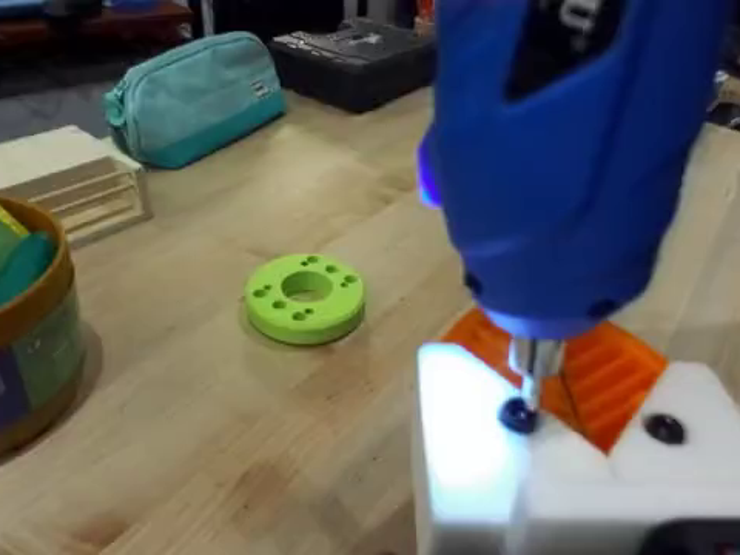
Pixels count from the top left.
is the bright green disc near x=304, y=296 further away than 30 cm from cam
Yep
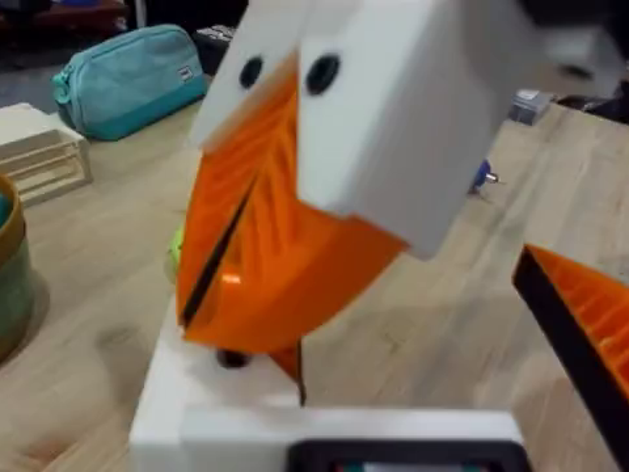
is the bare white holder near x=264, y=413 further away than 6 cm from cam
Yep
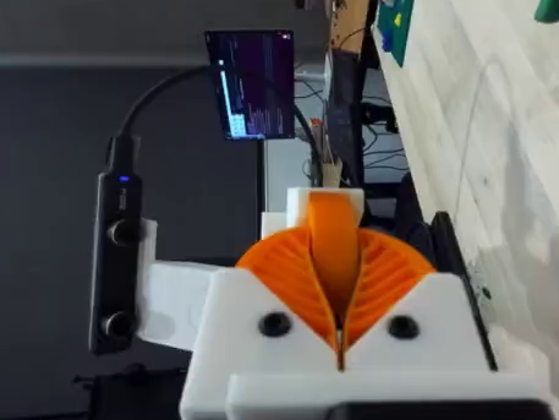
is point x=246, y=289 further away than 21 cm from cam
Nope
